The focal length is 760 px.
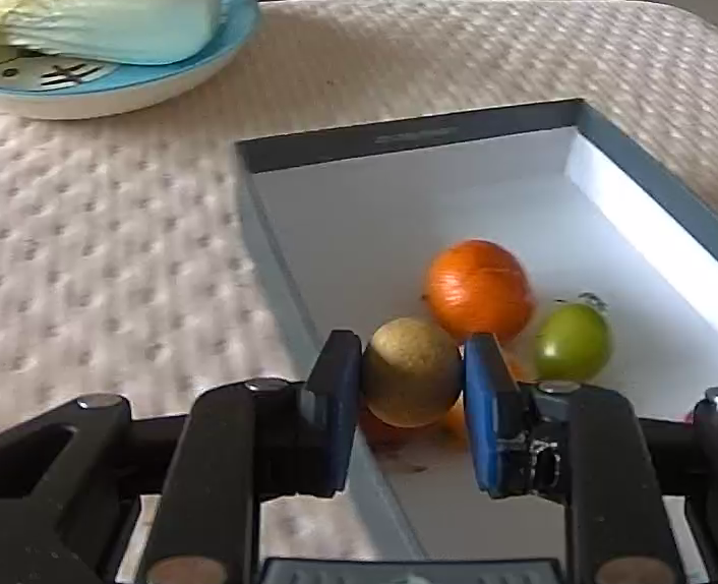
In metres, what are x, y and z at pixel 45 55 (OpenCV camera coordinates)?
(-0.193, -0.136, 0.417)

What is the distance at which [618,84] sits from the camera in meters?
0.465

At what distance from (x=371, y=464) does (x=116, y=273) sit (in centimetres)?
15.3

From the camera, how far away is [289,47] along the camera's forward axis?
0.454 meters

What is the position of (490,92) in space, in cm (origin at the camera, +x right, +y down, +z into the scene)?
(7.8, -11.8, 43.6)

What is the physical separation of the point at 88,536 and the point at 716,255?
0.272m

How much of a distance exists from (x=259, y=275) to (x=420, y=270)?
6.4cm

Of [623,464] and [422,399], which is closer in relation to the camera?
[623,464]

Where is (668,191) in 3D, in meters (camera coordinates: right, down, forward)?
(0.132, -0.040, 0.304)

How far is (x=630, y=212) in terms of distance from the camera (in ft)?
1.084

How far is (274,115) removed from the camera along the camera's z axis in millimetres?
396

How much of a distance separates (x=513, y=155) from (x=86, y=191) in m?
0.200

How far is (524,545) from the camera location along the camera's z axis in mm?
217

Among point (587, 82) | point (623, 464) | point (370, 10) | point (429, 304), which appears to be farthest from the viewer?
point (370, 10)

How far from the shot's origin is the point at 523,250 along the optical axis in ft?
1.053

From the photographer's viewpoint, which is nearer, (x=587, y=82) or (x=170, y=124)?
(x=170, y=124)

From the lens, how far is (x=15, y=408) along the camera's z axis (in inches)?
9.49

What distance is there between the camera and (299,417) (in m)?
0.110

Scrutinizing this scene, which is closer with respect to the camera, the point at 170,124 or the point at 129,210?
the point at 129,210

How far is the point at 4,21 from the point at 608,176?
13.00 inches

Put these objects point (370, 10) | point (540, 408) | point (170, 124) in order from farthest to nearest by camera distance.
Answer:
point (370, 10) > point (170, 124) > point (540, 408)

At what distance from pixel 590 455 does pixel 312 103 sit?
0.347 metres

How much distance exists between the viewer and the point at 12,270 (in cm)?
28.9
